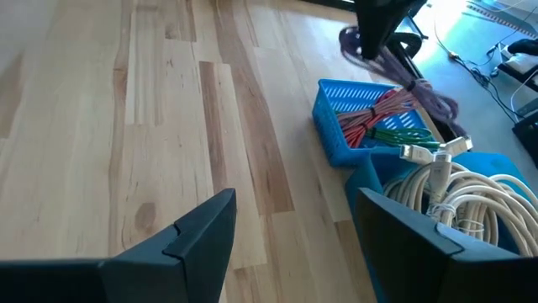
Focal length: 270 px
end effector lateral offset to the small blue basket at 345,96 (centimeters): 9 right
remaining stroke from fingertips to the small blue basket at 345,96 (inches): 11
